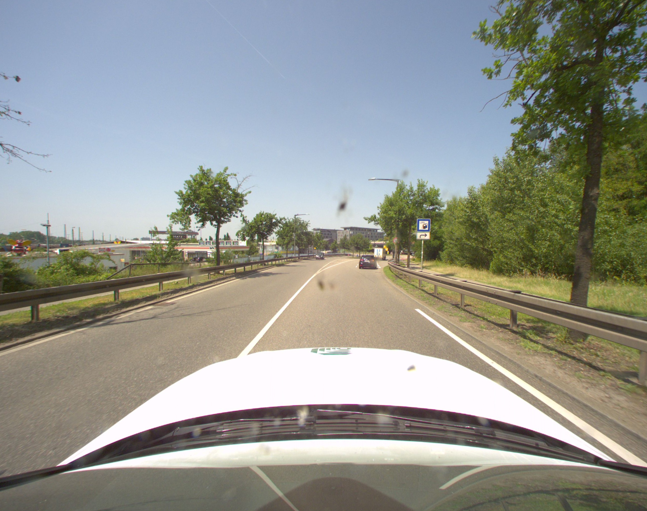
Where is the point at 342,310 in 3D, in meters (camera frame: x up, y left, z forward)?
(-1.47, -0.53, 6.74)

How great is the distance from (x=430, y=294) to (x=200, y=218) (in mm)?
13713

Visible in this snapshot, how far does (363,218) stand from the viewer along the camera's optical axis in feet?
96.4

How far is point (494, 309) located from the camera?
20.5ft

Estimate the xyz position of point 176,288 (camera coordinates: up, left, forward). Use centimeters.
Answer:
(-130, 595, 1015)

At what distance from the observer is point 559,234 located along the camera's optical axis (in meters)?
11.3

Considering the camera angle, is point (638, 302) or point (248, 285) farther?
point (248, 285)

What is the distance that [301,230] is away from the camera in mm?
52846

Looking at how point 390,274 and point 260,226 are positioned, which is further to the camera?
point 260,226

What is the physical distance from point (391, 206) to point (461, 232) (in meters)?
7.64

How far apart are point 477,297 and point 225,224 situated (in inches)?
594

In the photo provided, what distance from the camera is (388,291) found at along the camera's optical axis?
10.3 m

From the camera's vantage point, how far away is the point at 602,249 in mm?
10381

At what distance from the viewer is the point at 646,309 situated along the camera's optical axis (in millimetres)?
5524

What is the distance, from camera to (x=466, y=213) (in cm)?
1673

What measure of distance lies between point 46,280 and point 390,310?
12248mm

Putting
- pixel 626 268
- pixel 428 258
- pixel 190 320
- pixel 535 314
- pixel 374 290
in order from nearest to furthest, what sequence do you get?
pixel 535 314 < pixel 190 320 < pixel 374 290 < pixel 626 268 < pixel 428 258

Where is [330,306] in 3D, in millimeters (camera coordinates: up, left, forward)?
(-1472, -204, 7266)

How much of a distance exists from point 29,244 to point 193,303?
36.0 meters

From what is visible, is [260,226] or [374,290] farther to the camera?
[260,226]

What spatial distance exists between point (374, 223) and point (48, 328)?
2681 cm

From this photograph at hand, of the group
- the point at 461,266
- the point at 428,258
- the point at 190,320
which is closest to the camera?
the point at 190,320

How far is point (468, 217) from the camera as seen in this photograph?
57.7 feet
